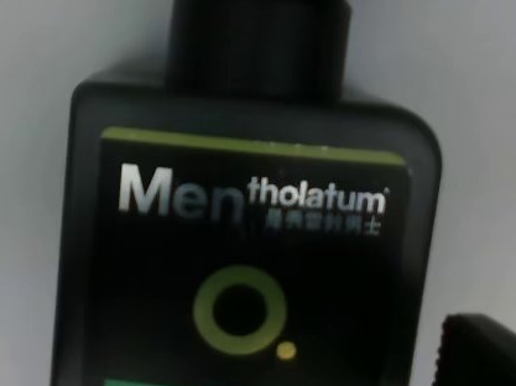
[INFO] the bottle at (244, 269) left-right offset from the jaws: right by 0.009 metres
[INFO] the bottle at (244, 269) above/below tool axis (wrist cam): up by 0.010 metres
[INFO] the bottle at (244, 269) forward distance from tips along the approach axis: 0.007 metres
